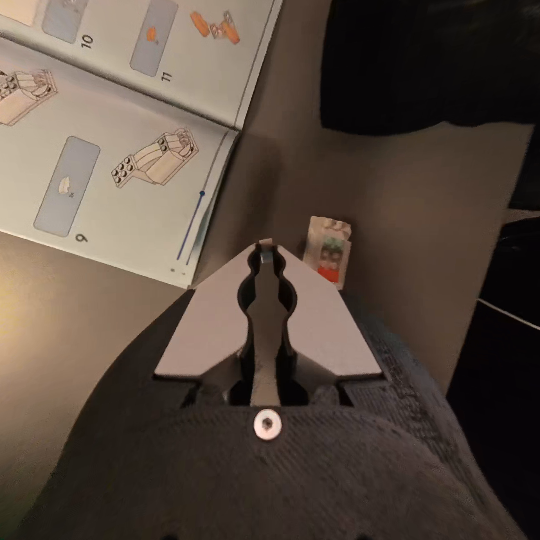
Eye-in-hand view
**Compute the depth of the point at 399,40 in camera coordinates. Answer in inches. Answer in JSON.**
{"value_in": 6.3}

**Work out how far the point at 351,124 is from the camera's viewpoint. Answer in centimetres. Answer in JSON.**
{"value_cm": 17.8}

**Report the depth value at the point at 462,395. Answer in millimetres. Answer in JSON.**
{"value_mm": 206}

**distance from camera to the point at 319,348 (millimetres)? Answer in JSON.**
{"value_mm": 72}

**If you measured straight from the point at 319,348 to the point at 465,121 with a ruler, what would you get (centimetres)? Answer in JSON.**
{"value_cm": 24.5}

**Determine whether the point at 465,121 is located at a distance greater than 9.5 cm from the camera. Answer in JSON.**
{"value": true}

